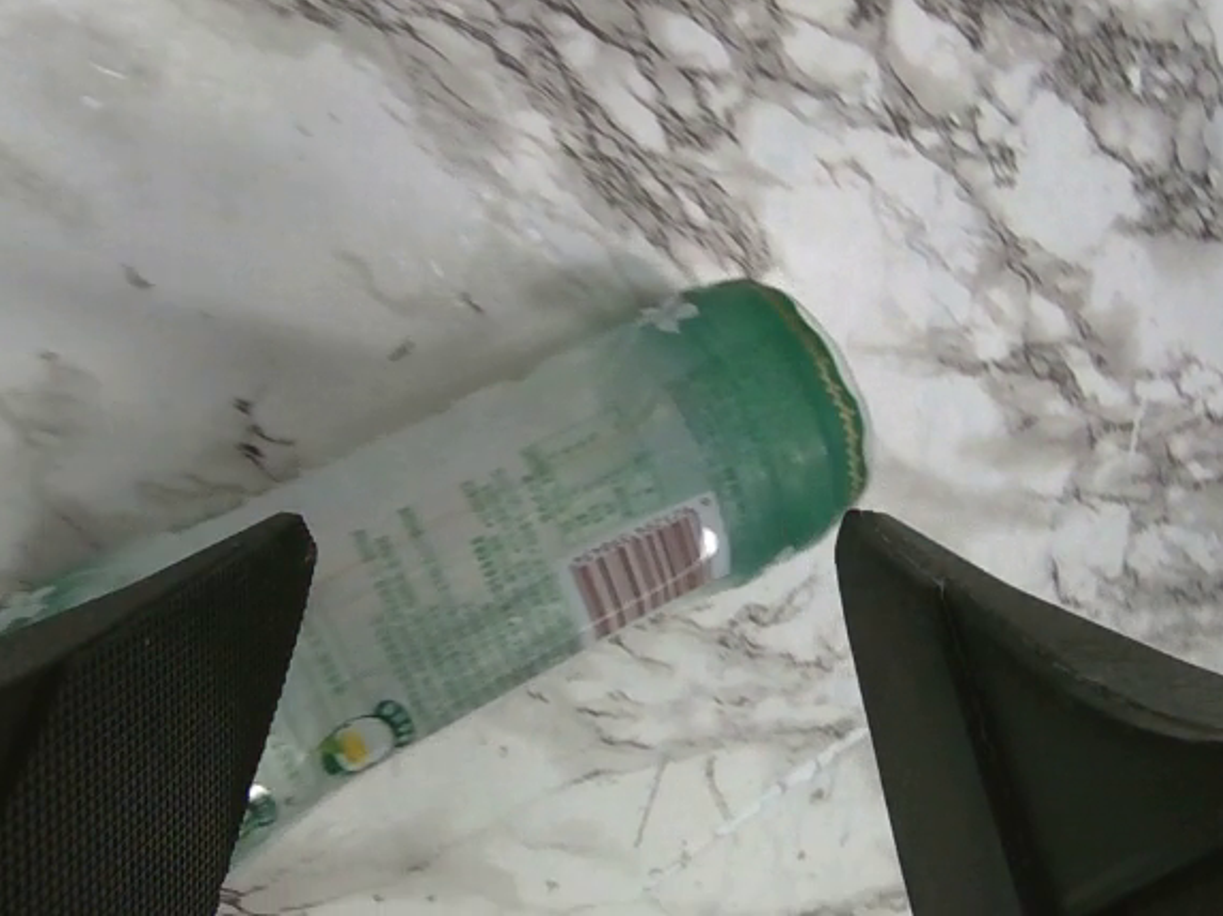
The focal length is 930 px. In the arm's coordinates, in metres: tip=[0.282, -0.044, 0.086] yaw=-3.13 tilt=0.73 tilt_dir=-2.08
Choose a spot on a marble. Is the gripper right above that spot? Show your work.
Marble: pixel (191, 167)
Where the gripper would land: (521, 484)
Error right in the image ≈ -0.049 m
Error up in the image ≈ 0.057 m
Image right, in the arm's axes = (cos(yaw), sin(yaw)) = (cos(-3.13), sin(-3.13)) = (-1.000, -0.012)
Image up, in the arm's axes = (-sin(yaw), cos(yaw)) = (0.012, -1.000)
Move = error right × image right + error up × image up = -0.049 × (-1.000, -0.012) + 0.057 × (0.012, -1.000) = (0.050, -0.056) m
Goal = tip + move = (0.282, -0.044) + (0.050, -0.056) = (0.332, -0.100) m
Distance to move = √(0.050² + (-0.056)²) = 0.075 m
Lined up (within 0.02 m)? 0.075 ≥ 0.02, so no
